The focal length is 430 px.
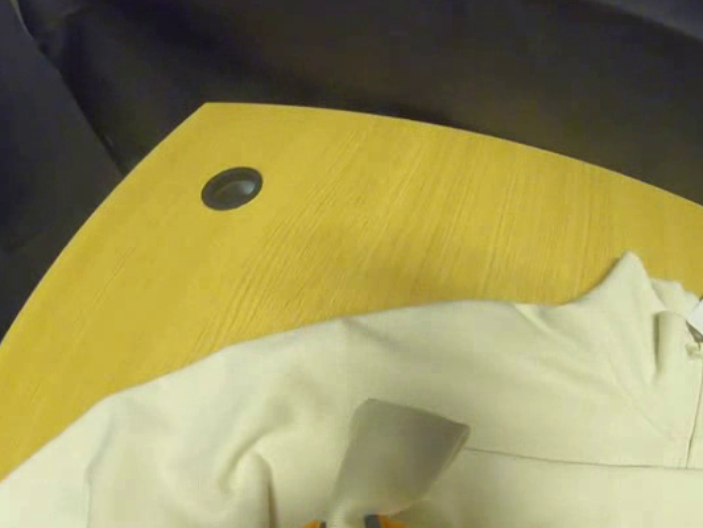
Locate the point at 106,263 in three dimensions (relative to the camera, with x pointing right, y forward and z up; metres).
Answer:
(-0.208, 0.320, 0.008)

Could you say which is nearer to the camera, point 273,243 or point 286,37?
point 273,243

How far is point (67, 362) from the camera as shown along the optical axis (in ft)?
0.85

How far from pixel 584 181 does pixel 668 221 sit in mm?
87

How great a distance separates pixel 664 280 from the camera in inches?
9.77

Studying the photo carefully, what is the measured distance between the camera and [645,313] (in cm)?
23.2

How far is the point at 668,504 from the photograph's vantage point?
15.3cm

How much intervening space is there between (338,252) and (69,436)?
0.24m

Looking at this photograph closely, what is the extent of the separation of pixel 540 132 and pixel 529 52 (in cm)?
9.3

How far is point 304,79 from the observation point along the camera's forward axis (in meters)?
0.41

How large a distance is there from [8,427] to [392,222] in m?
0.35

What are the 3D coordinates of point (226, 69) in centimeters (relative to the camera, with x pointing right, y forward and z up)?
(-13.9, 42.7, 25.9)

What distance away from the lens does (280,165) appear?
371 millimetres

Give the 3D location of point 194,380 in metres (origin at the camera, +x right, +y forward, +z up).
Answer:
(-0.095, 0.232, -0.077)

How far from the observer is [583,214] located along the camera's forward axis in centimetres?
30.8

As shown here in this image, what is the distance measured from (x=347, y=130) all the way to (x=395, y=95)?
0.06 m

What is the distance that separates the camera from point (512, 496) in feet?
0.56

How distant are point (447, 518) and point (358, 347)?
0.383 feet

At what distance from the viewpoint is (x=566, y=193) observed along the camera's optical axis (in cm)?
32.4

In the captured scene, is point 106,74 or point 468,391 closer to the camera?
point 468,391

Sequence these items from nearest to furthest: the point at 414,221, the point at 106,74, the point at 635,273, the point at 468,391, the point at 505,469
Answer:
the point at 505,469 → the point at 468,391 → the point at 635,273 → the point at 414,221 → the point at 106,74

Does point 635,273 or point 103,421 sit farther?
point 635,273

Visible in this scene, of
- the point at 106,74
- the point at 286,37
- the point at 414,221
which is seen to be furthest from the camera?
the point at 106,74
